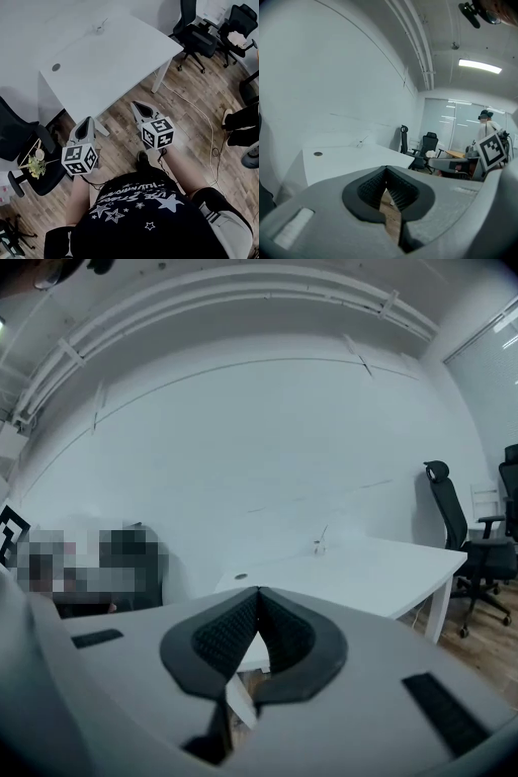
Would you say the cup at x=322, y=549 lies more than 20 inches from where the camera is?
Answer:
Yep
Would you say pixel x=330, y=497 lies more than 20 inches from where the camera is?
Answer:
Yep
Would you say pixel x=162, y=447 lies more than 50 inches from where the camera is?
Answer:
Nope
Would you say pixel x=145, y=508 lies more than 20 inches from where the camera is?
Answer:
Yep
